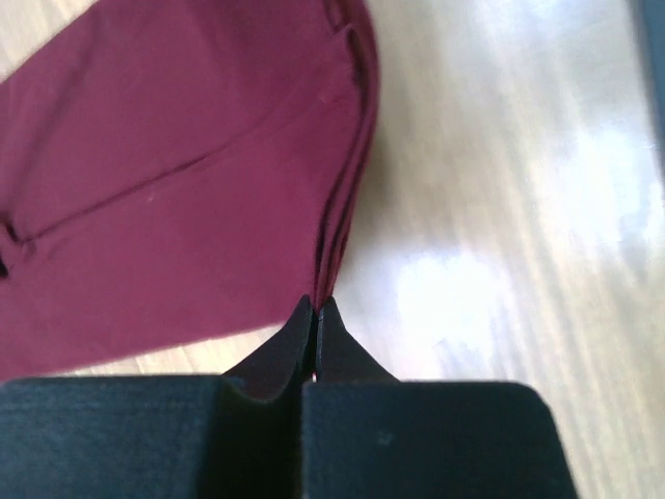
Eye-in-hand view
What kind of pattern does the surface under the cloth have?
Light wood grain
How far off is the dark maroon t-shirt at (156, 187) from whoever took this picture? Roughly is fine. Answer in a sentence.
From the lens, the dark maroon t-shirt at (156, 187) is about 0.28 m away.
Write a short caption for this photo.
A dark gripper meets the edge of a folded maroon garment on a light wooden surface.
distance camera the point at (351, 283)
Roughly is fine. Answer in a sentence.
The point at (351, 283) lies at roughly 0.26 m from the camera.
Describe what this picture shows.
A gripper with dark jaws is at the edge of a folded maroon cloth lying on a pale, shiny wood-look surface.
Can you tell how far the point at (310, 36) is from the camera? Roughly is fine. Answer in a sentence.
The distance from the camera to the point at (310, 36) is 0.22 m.
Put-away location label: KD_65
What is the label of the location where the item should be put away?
The put-away location label is KD_65.
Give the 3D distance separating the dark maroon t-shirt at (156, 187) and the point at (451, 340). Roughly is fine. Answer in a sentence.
The vector from the dark maroon t-shirt at (156, 187) to the point at (451, 340) has a length of 0.22 m.
